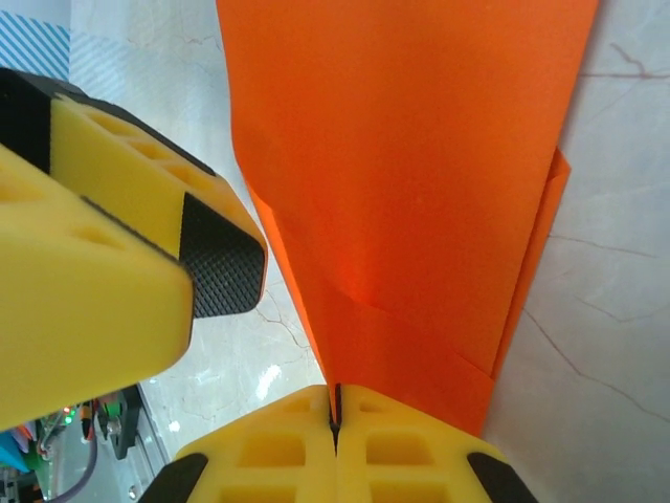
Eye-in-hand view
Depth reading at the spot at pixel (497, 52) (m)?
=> The spot at pixel (497, 52) appears at a camera distance of 0.077 m.
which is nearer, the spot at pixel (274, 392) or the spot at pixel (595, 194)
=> Between the spot at pixel (274, 392) and the spot at pixel (595, 194), the one closer to the camera is the spot at pixel (595, 194).
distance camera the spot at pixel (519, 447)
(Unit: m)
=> The distance from the camera to the spot at pixel (519, 447) is 0.083 m.
